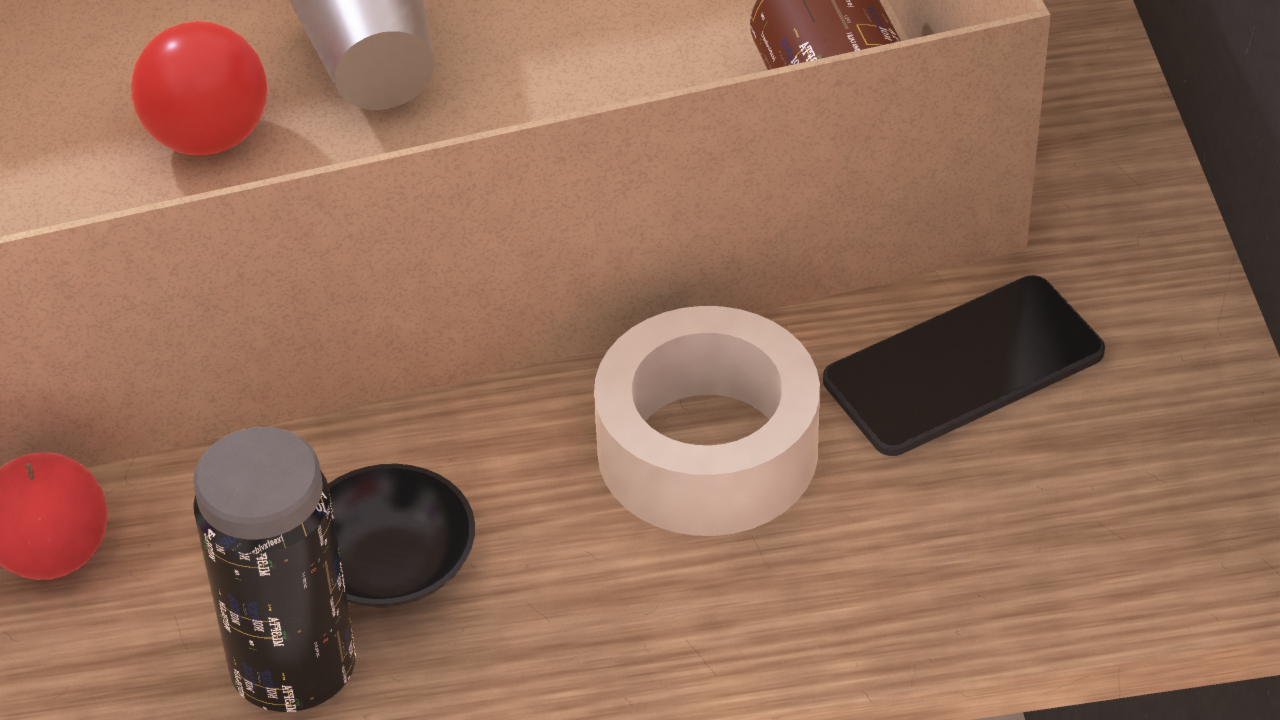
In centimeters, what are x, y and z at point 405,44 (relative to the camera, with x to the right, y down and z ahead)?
(-13.1, -17.6, 164.1)

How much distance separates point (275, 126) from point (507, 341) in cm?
23.6

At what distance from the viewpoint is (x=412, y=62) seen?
1652mm

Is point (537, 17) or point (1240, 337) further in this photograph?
point (537, 17)

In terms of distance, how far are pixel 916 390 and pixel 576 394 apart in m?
0.18

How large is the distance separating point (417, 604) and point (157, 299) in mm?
198

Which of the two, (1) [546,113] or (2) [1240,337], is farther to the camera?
(1) [546,113]

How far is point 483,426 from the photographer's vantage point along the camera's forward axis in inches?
60.22

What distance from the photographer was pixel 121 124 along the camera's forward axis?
1687mm

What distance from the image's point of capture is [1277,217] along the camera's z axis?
151.9cm

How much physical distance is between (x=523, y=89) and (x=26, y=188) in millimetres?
288

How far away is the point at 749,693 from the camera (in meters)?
1.41

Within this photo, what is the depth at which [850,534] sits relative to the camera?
147.5cm

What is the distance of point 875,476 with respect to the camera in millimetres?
1500

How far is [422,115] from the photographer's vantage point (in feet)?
5.53

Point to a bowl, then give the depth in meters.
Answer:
(399,533), 1.478 meters

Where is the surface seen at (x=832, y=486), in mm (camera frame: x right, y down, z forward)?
(98, 65, 1496)

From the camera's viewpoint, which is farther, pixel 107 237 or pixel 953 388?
pixel 953 388
